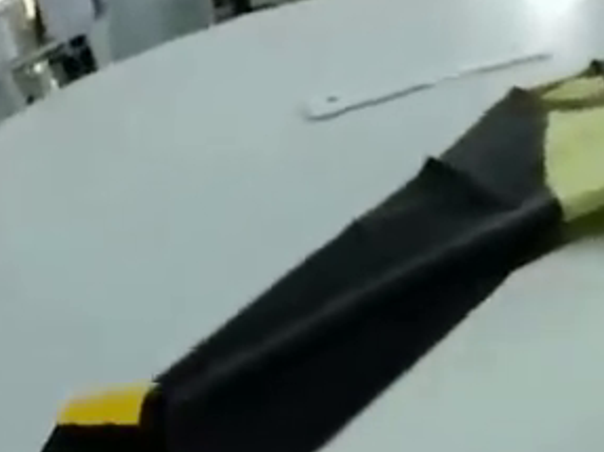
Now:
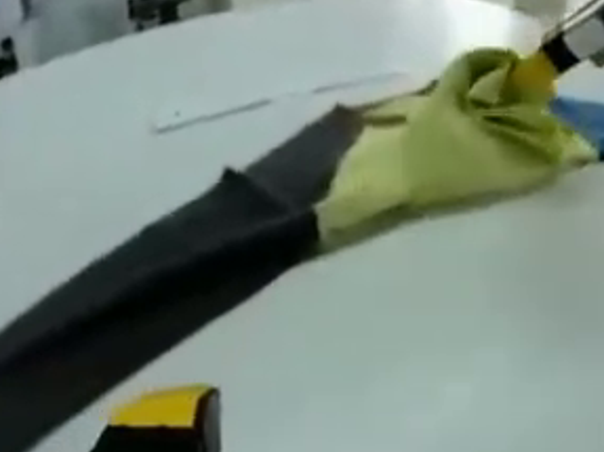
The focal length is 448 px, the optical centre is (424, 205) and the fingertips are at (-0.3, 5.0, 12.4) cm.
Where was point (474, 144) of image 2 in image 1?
out of view
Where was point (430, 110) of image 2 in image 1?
out of view
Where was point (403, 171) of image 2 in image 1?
out of view
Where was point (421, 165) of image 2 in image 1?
out of view
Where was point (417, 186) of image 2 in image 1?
out of view
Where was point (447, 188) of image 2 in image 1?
out of view
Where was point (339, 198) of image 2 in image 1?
[563, 187]
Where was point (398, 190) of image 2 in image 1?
out of view
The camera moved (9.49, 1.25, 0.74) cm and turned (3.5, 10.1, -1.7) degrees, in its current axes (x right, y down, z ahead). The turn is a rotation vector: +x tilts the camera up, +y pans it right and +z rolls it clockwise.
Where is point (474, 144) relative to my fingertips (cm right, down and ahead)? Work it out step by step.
Same point in image 1: out of view, so can't triangulate
Estimated depth ~ 30.9 cm
Right of the camera = (x - centre x) * depth / focal length = (474 - 424) * 30.9 / 448 = 3.4 cm
Down from the camera = (y - centre y) * depth / focal length = (144 - 205) * 30.9 / 448 = -4.2 cm
From the fingertips = (right, down, depth) - fingertips = (3.4, -4.2, 30.9) - (-0.3, 5.0, 12.4) = (3.7, -9.2, 18.5) cm
Between the fingers? no
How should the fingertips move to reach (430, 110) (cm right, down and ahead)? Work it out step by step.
Same point in image 1: out of view, so can't triangulate
Estimated depth ~ 32.5 cm
Right of the camera = (x - centre x) * depth / focal length = (430 - 424) * 32.5 / 448 = 0.4 cm
Down from the camera = (y - centre y) * depth / focal length = (110 - 205) * 32.5 / 448 = -6.9 cm
From the fingertips = (right, down, depth) - fingertips = (0.4, -6.9, 32.5) - (-0.3, 5.0, 12.4) = (0.7, -11.9, 20.1) cm
Between the fingers? no
